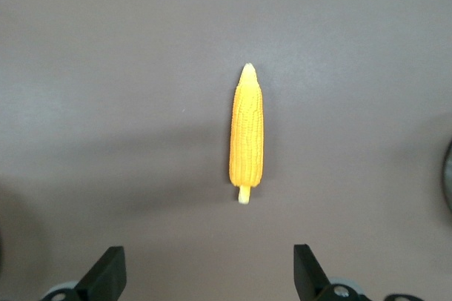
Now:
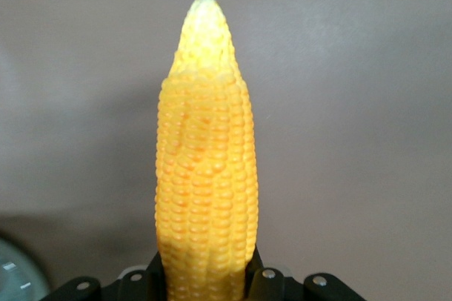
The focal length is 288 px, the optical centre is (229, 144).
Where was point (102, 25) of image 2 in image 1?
[56, 32]
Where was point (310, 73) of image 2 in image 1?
[214, 77]
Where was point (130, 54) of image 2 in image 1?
[76, 55]
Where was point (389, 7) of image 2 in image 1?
[275, 30]
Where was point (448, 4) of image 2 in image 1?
[321, 31]
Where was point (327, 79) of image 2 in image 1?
[228, 83]
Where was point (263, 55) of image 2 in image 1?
[177, 62]
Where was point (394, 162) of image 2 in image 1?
[286, 156]
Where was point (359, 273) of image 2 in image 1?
[260, 254]
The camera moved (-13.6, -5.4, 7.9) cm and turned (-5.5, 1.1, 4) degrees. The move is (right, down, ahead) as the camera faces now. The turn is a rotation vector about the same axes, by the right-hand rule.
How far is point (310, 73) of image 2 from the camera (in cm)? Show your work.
In image 1: (214, 77)
Lens distortion: small
Corrected for the turn = (214, 77) rotated by (5.5, -1.1, -4) degrees = (202, 48)
Shift in x = 202 - 310 = -108 px
Pixels from centre = 202 - 229 = -27 px
Depth = (focal length × move right - pixels from centre × move ahead) / shift = (288 × (-13.6) - (-27) × 7.9) / (-108) = (-3916.8 - (-213.3)) / (-108) = -3703.5 / (-108) = 34.3 cm
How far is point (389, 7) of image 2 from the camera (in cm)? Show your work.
In image 1: (275, 30)
Lens distortion: small
Corrected for the turn = (275, 30) rotated by (5.5, -1.1, -4) degrees = (262, -6)
Shift in x = 262 - 389 = -127 px
Pixels from centre = 262 - 229 = 33 px
Depth = (focal length × move right - pixels from centre × move ahead) / shift = (288 × (-13.6) - 33 × 7.9) / (-127) = (-3916.8 - 260.7) / (-127) = -4177.5 / (-127) = 32.9 cm
